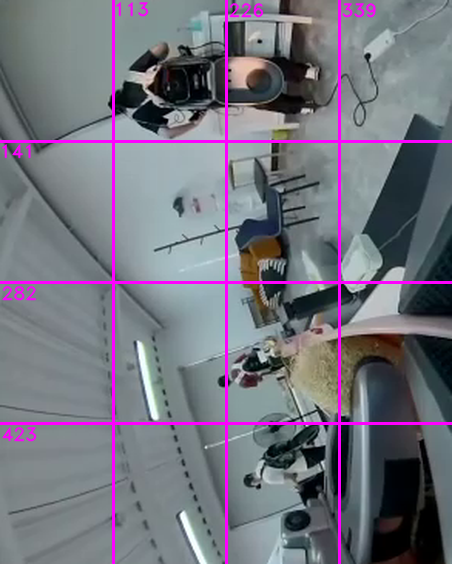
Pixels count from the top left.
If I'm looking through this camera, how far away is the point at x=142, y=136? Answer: around 2.31 m
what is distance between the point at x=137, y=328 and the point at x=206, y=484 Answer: around 3.21 m
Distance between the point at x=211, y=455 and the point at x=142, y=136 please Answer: around 5.00 m
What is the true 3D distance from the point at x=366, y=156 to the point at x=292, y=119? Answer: around 1.08 m
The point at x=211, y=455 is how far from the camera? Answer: around 3.82 m
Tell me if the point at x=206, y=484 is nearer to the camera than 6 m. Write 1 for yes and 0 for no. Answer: 1
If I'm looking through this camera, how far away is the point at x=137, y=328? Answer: around 4.50 m
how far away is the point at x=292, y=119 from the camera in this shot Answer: around 1.98 m
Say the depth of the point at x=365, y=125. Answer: around 1.16 m
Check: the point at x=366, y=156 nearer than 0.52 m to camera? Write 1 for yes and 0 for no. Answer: 0
